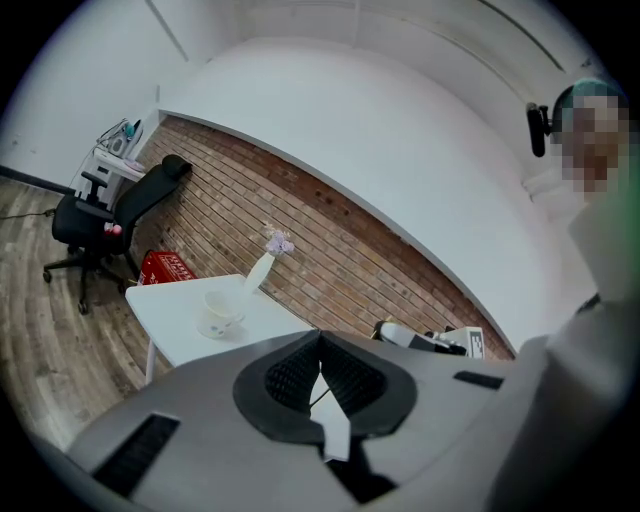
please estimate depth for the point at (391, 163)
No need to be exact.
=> about 69 cm
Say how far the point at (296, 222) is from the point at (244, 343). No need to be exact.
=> about 64 cm
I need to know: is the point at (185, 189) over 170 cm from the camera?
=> no
